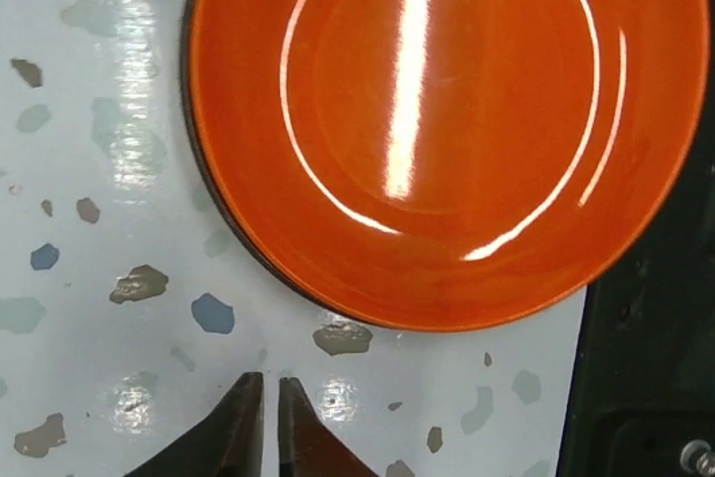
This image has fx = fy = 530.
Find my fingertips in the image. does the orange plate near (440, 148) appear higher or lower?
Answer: higher
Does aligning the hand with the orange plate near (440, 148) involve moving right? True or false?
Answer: true
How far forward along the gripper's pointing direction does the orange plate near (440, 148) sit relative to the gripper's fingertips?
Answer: about 6.7 cm
